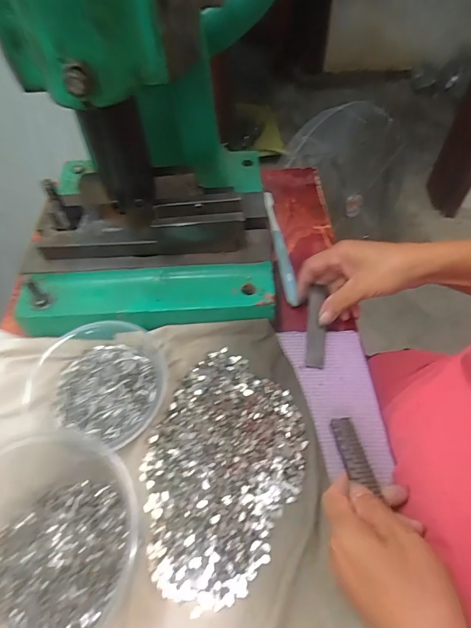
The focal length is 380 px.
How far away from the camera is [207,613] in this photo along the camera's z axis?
0.268 m

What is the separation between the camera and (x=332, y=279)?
0.424 m

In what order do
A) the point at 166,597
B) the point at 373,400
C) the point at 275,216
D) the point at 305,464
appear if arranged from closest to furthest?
the point at 166,597 < the point at 305,464 < the point at 373,400 < the point at 275,216

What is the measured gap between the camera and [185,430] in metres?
0.329

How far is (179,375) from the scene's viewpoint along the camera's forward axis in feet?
1.208

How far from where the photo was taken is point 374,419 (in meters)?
0.347

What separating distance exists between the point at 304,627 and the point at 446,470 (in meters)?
0.147

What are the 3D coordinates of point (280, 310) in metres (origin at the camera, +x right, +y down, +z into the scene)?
(0.051, -0.005, 0.434)

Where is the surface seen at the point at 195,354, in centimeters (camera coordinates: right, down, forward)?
(-4.0, 4.0, 37.5)

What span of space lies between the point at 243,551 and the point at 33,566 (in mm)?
150

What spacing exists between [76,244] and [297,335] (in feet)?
0.797

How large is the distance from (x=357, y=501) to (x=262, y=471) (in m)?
0.077

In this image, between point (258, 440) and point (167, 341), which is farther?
point (167, 341)

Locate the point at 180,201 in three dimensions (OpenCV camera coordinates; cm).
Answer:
(-5.5, -11.2, 37.2)

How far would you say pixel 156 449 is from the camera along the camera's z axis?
0.328 m

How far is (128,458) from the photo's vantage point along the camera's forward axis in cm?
33.0

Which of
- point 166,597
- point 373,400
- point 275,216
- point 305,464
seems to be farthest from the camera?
point 275,216

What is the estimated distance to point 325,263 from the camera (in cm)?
40.1

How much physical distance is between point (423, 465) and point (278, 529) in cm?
12.4

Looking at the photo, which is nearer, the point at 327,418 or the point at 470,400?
the point at 470,400

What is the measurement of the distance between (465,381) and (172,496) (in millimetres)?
249

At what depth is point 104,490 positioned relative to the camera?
1.036ft

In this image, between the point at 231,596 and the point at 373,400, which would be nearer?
the point at 231,596
